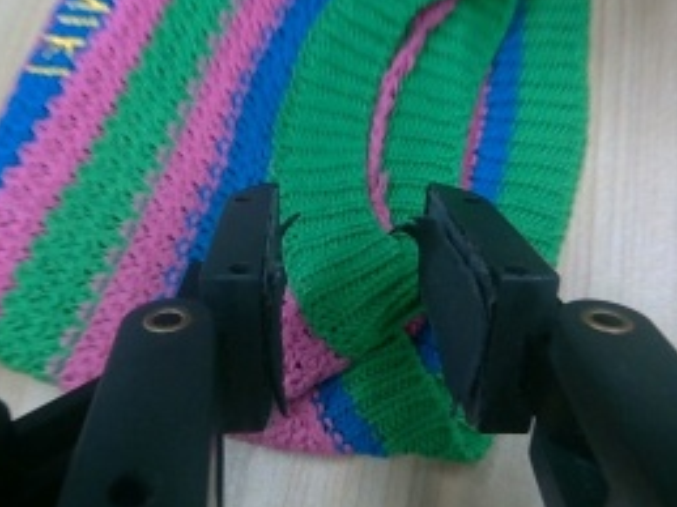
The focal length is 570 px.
Is the distance from the camera to the surface at (547, 338) smaller than the distance from the camera to the surface at (121, 137)?
[A] Yes [B] No
Answer: [A]
State how much farther from the camera the surface at (155, 27) is than the surface at (382, 427).
[A] 10.0cm [B] 2.6cm [C] 5.1cm
Answer: [B]
How long would a straight line from the surface at (66, 61) to the surface at (547, 338) be?
[A] 21.0cm [B] 12.4cm
Answer: [B]
what is distance between the surface at (403, 461) and the surface at (382, 427)
Answer: 0.8cm
Guess how far the surface at (403, 461) is from the lens.
[A] 6.7cm [B] 21.0cm [C] 11.8cm [D] 37.1cm
Answer: [C]
Out of the surface at (66, 61) and the surface at (239, 327), which one is the farther away?
[A] the surface at (239, 327) [B] the surface at (66, 61)
Answer: [B]
